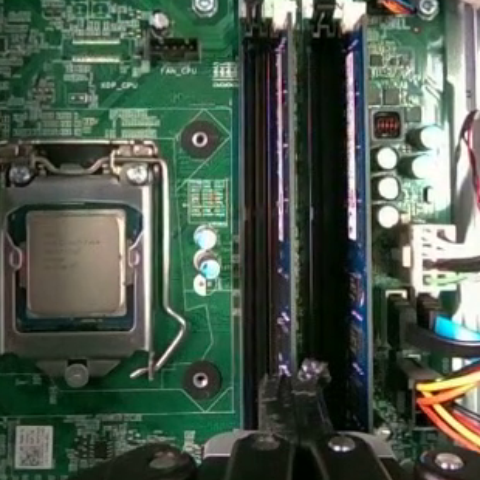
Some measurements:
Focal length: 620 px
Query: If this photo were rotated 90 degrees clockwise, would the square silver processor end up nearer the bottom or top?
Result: top
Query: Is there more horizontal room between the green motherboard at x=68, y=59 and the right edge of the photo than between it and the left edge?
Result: yes
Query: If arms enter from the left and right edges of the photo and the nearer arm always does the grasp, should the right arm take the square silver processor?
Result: no
